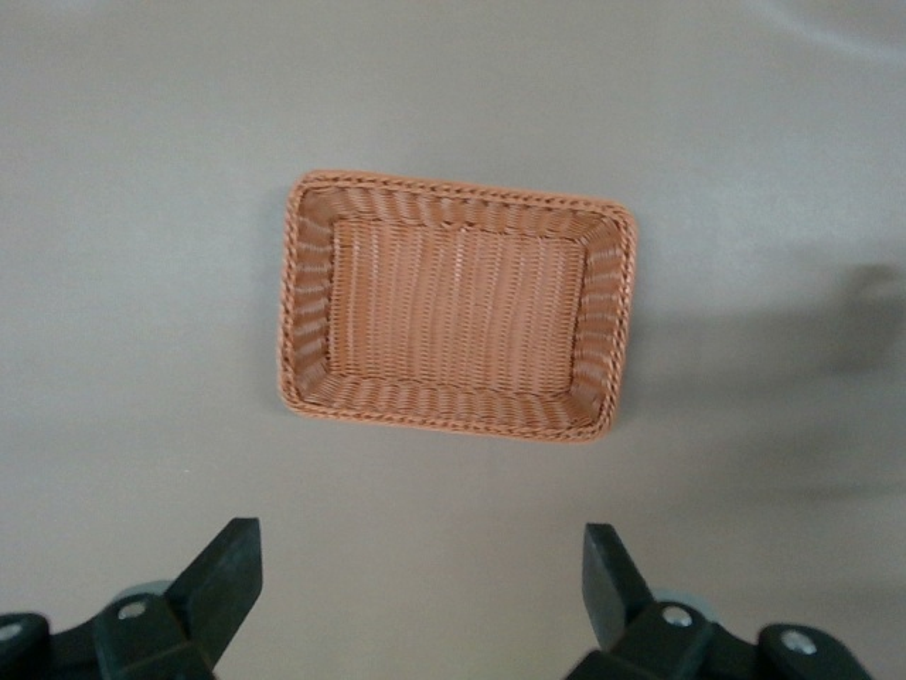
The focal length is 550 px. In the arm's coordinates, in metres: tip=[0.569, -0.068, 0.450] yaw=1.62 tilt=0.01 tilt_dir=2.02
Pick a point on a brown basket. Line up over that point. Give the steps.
Brown basket: at (463, 308)
Spot straight below the gripper: (446, 368)
Error right in the picture ≈ 0.020 m
Error up in the picture ≈ 0.066 m
Picture right, in the arm's axes = (cos(yaw), sin(yaw)) = (cos(1.62), sin(1.62)) = (-0.049, 0.999)
Picture up, in the arm's axes = (-sin(yaw), cos(yaw)) = (-0.999, -0.049)
Move = error right × picture right + error up × picture up = 0.020 × (-0.049, 0.999) + 0.066 × (-0.999, -0.049) = (-0.067, 0.017) m
Target = tip + move = (0.569, -0.068) + (-0.067, 0.017) = (0.502, -0.051) m
Length of the move = √((-0.067)² + 0.017²) = 0.069 m
Lined up before moving (within 0.02 m)? 0.069 ≥ 0.02, so no
